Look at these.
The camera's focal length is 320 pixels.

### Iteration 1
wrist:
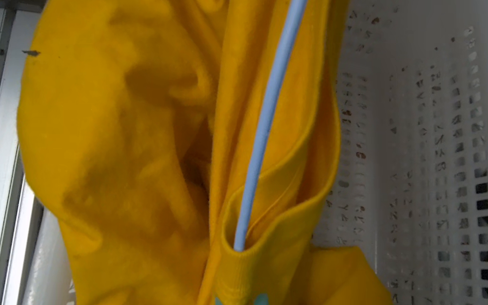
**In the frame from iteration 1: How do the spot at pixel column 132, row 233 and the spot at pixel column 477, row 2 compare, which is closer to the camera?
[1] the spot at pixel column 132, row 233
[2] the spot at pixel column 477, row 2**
1

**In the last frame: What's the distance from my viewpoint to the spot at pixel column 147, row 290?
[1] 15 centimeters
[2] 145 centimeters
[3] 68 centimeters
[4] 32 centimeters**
1


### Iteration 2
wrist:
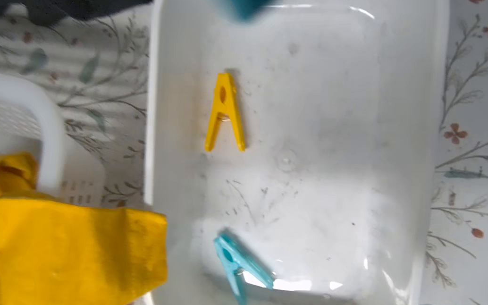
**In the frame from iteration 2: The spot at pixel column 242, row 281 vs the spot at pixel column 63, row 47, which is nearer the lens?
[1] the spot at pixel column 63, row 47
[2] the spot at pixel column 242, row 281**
2

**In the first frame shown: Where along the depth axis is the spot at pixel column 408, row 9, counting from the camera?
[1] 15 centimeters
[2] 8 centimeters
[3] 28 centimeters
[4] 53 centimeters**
3

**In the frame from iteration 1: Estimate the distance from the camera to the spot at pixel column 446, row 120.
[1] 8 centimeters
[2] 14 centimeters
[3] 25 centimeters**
3

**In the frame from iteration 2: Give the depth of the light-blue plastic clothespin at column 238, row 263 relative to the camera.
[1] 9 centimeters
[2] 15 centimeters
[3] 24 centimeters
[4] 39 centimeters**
3

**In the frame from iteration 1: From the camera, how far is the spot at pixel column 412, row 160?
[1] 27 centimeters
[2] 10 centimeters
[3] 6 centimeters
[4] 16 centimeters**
1

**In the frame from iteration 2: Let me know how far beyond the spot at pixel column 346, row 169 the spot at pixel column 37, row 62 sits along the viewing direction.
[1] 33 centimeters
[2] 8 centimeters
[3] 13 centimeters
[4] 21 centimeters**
2

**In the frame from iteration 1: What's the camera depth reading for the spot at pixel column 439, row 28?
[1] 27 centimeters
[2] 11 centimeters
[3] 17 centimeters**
1

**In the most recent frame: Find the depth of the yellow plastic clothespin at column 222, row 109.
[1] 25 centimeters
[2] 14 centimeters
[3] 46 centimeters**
1

